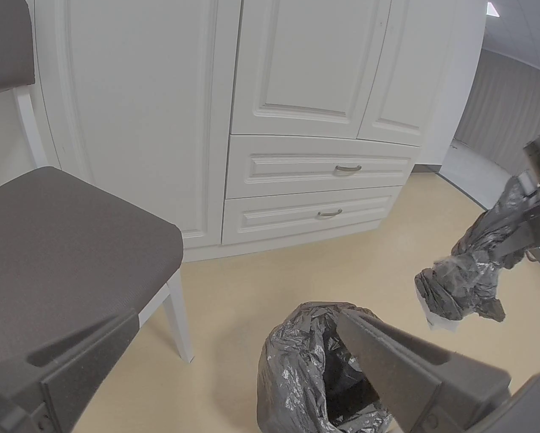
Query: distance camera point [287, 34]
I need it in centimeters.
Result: 38.2
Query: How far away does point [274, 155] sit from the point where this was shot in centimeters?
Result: 56.7
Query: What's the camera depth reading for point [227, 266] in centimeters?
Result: 74.1
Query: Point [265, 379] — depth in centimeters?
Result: 31.3
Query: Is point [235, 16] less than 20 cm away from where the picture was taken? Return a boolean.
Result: False
